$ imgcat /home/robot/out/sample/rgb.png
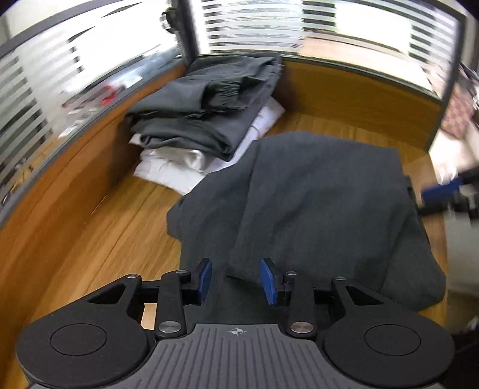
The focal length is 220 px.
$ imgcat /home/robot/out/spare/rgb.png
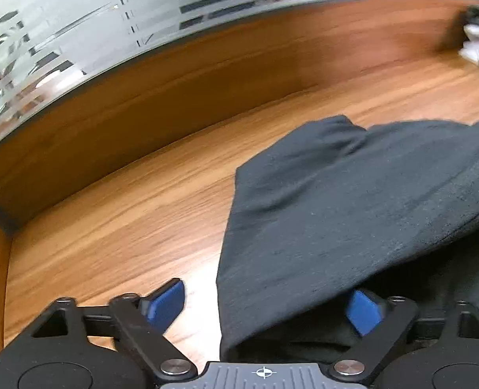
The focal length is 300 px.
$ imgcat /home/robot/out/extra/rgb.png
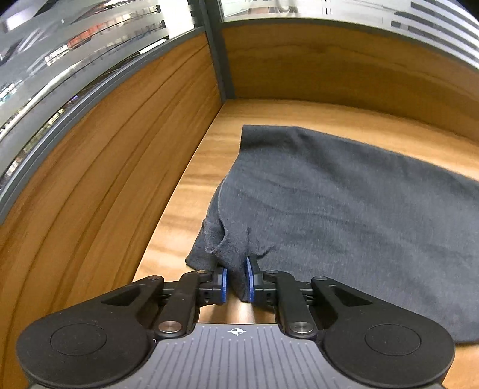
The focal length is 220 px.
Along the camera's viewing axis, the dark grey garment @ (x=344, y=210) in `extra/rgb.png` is 0.185 m out.
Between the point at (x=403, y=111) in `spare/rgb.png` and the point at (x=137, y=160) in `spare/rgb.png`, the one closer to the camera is the point at (x=403, y=111) in `spare/rgb.png`.
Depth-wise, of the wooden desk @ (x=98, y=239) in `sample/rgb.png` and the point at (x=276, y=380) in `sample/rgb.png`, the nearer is the point at (x=276, y=380) in `sample/rgb.png`.
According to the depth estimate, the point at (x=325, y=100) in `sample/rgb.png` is 0.388 m from the camera.
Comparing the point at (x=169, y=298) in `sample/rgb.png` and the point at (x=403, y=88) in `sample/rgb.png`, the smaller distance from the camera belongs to the point at (x=169, y=298) in `sample/rgb.png`.
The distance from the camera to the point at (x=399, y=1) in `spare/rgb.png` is 0.356 m.
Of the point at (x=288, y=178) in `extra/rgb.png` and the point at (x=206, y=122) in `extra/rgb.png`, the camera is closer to the point at (x=288, y=178) in `extra/rgb.png`.
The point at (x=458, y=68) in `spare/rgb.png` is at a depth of 0.382 m.
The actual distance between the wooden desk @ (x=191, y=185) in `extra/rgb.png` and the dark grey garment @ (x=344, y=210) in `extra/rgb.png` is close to 0.164 m.
